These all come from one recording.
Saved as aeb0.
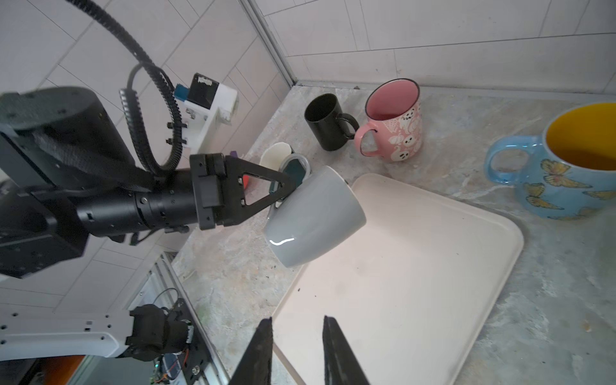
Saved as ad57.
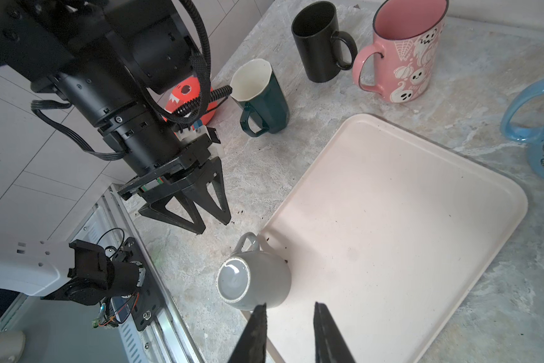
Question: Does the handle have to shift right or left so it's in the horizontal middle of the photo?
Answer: left

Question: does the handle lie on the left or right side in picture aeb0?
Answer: right

